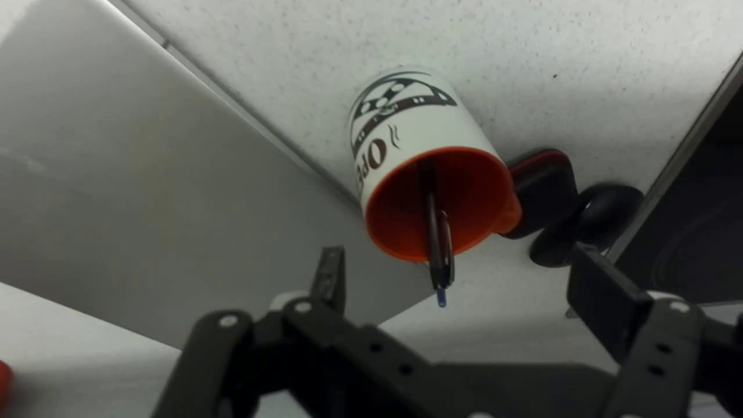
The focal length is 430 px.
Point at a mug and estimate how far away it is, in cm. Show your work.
Location: (414, 125)
Edge pixels: (355, 181), (490, 142)
Apparent size = √((490 − 355)² + (181 − 142)²) = 141 px
Physical size ≈ 7.5 cm
Distance from the camera = focal length × physical size / apparent size = 430 × 7.5 / 141 = 22.9 cm
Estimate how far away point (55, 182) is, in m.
0.273
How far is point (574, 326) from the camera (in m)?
0.526
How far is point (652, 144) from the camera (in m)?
0.357
